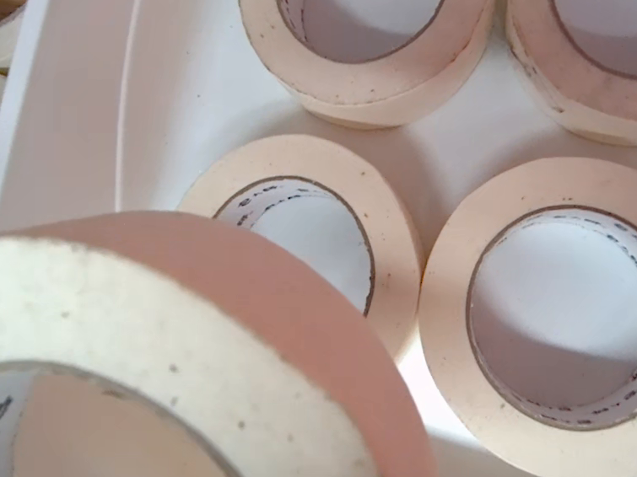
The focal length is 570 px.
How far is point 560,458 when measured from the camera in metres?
0.185

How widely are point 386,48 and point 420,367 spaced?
0.125 m

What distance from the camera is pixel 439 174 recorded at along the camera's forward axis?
23.9 cm

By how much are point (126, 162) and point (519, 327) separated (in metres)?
0.182

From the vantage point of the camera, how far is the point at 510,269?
0.228 metres

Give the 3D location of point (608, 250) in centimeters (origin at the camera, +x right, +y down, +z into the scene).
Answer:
(11.4, 0.4, 21.2)

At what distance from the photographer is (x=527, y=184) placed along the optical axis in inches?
7.87

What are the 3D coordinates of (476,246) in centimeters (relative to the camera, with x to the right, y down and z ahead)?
(5.9, 0.2, 20.4)

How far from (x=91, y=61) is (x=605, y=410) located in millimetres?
236

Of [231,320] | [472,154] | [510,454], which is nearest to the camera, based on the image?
[231,320]

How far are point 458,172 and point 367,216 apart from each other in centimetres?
5.1

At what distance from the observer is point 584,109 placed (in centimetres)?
19.4

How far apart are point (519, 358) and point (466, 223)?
0.190ft

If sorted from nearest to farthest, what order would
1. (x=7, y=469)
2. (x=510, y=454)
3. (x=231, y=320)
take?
(x=231, y=320)
(x=7, y=469)
(x=510, y=454)

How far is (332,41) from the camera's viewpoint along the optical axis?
0.794ft

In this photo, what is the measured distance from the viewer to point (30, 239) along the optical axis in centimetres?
8.1

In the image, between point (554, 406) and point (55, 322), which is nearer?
point (55, 322)

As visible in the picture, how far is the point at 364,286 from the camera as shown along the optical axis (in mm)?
227

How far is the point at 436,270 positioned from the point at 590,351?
7.0cm

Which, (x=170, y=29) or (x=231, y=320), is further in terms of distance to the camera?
(x=170, y=29)

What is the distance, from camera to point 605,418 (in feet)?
0.617

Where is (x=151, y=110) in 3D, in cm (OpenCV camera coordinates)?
(-7.4, -5.4, 26.4)

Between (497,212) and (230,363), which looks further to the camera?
(497,212)
